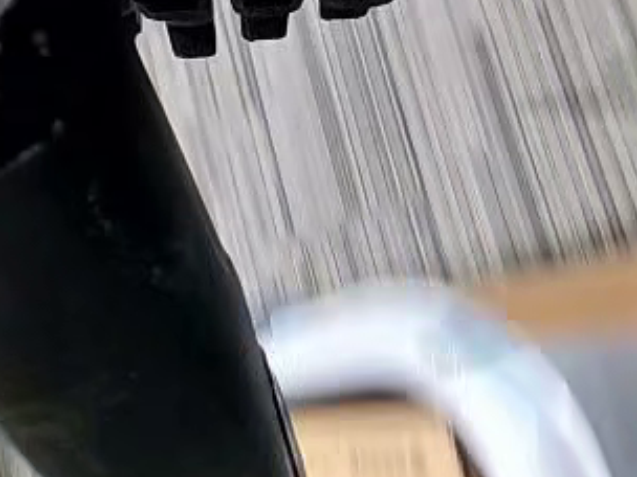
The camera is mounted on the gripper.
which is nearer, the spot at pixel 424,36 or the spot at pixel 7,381 The spot at pixel 7,381.
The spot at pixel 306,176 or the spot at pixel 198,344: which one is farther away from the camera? The spot at pixel 306,176.
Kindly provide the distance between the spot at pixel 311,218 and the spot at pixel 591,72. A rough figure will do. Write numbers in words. Forty centimetres.
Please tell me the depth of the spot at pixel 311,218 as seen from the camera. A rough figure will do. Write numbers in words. Ninety-one centimetres.
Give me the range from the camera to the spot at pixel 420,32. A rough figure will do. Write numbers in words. Seventy-eight centimetres.
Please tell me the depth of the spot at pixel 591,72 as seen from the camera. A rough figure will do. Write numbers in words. Sixty-five centimetres.
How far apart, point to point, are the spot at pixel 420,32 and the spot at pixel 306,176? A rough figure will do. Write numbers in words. Twenty-five centimetres.
